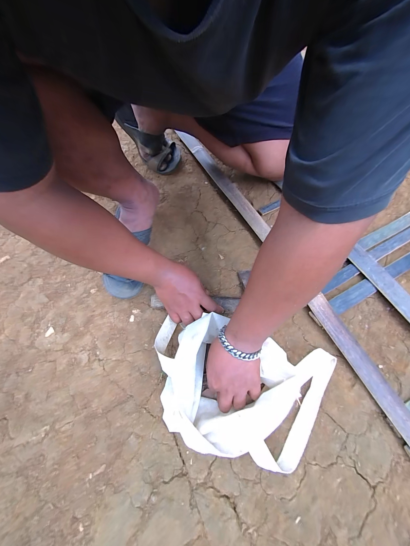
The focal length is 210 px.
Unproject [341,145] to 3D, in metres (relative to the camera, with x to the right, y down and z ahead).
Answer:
(0.101, -0.093, 0.153)

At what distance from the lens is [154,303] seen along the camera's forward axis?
17.91 inches

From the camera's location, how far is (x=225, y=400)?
34.1 cm

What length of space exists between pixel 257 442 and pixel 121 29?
511 mm

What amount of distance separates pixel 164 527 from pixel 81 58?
59.2cm

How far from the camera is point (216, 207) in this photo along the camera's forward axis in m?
0.583

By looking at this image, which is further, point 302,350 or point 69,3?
point 302,350

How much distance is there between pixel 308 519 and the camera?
0.333m

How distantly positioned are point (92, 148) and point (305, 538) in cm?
67.6

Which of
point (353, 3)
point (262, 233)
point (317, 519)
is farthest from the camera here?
point (262, 233)

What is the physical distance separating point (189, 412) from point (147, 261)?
0.252 m

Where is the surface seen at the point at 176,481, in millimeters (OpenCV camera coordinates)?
(-47, 350, 350)

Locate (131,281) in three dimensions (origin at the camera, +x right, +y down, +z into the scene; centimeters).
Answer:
(-17.1, 2.0, 48.5)

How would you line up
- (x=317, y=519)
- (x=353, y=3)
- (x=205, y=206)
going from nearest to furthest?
(x=353, y=3)
(x=317, y=519)
(x=205, y=206)

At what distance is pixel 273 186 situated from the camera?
60.0 centimetres

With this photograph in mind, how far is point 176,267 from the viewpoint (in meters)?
0.389

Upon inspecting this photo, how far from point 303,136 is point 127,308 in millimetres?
451

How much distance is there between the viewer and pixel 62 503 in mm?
349

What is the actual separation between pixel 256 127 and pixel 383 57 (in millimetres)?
358

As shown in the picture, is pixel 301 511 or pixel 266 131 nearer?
pixel 301 511

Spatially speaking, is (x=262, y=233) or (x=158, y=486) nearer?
(x=158, y=486)

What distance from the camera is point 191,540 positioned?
12.62 inches

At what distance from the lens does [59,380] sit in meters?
0.427
